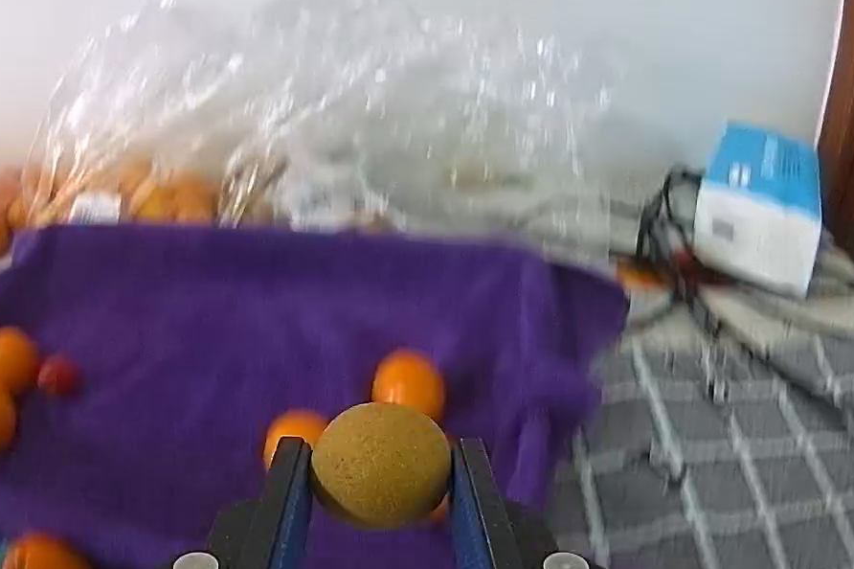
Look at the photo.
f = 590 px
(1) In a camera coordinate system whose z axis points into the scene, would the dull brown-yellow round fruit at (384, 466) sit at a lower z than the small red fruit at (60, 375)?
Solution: yes
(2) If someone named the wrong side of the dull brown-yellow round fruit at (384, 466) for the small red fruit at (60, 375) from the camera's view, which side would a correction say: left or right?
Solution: left
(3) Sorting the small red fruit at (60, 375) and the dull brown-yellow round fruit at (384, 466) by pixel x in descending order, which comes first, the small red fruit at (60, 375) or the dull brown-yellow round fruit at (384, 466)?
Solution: the dull brown-yellow round fruit
